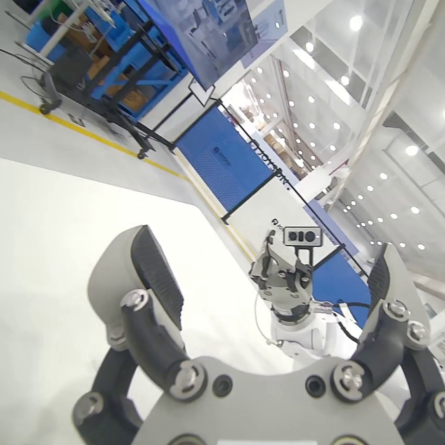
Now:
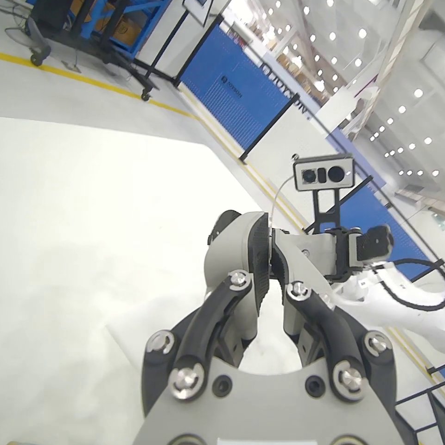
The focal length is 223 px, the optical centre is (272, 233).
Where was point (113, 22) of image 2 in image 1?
[125, 90]
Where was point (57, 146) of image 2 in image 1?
[68, 196]
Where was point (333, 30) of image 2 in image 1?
[312, 121]
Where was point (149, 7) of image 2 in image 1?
[158, 84]
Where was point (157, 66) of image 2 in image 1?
[157, 131]
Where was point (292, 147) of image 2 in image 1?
[272, 213]
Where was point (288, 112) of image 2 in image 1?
[270, 182]
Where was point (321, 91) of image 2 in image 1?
[301, 167]
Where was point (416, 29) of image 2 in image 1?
[380, 126]
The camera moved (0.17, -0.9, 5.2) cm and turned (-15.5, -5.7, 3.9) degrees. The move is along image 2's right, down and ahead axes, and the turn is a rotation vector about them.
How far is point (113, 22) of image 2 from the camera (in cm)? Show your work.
In image 1: (125, 90)
Lens distortion: too large to triangulate
Depth by eye ≈ 173.5 cm
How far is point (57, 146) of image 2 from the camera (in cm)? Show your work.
In image 1: (68, 196)
Lens distortion: too large to triangulate
Depth by eye ≈ 28.4 cm
